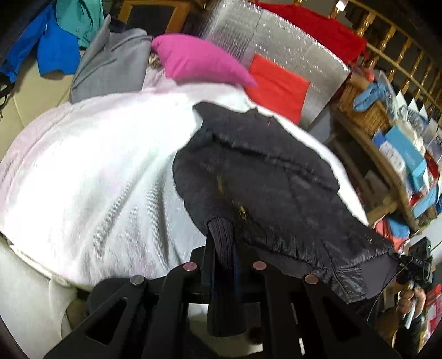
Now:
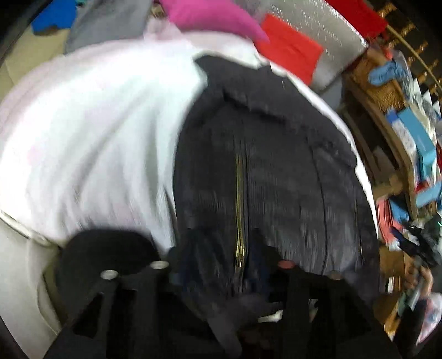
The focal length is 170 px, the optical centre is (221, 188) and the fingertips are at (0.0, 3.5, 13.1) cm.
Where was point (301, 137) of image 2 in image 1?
[279, 167]
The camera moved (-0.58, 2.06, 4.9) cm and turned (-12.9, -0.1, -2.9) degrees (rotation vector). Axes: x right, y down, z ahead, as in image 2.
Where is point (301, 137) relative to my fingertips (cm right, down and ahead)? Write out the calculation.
In image 1: (279, 167)
Lens distortion: too large to triangulate
Estimated depth ≈ 29.1 cm
Right of the camera ≈ 15.4 cm
Down from the camera ≈ -9.9 cm
From the fingertips = (right, down, depth) − fingertips = (15.4, -9.9, 29.1) − (0.0, 3.5, 13.1) = (15.4, -13.4, 16.0) cm
Would the fingertips close on that exact spot? no
